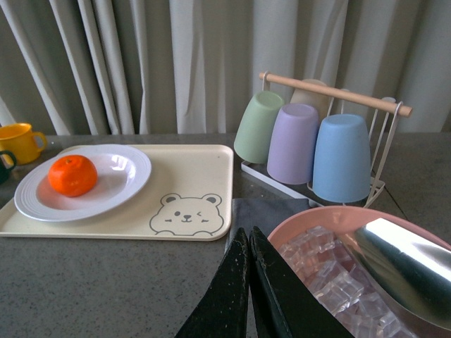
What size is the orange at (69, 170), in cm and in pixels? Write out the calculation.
Physical span ≈ 7.0 cm
Edges: (63, 157), (81, 194)
Span in the image = √((81 − 63)² + (194 − 157)²) = 41 px
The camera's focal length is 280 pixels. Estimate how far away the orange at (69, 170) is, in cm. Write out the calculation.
Depth = focal length × physical span ÷ span in the image = 280 × 7.0 ÷ 41 = 47.8 cm
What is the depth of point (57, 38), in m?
0.594
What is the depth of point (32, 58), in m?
0.588
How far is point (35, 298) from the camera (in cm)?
33.2
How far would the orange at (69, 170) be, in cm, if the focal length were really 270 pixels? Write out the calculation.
Depth = focal length × physical span ÷ span in the image = 270 × 7.0 ÷ 41 = 46.1 cm
